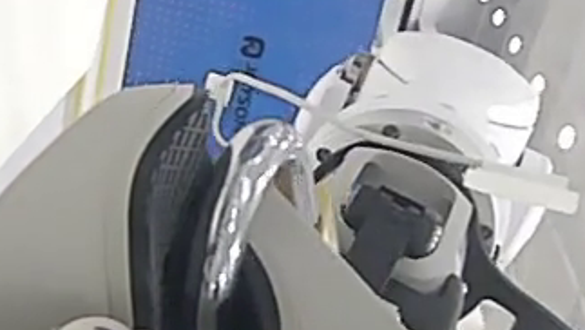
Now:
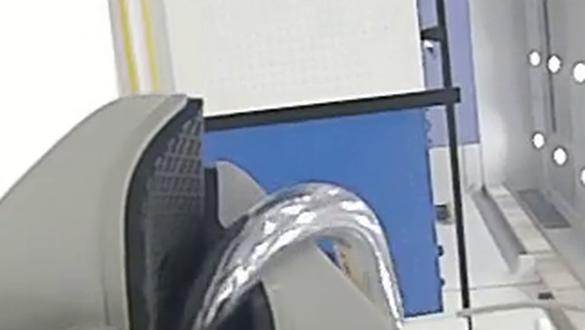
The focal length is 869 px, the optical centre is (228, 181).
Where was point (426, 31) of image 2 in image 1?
out of view
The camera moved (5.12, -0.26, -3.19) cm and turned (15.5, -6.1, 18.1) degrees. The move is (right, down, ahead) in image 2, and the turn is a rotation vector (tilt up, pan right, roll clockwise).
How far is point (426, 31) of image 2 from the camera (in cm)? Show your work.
Match in image 1: out of view, so can't triangulate
Depth by eye ≈ 311.1 cm
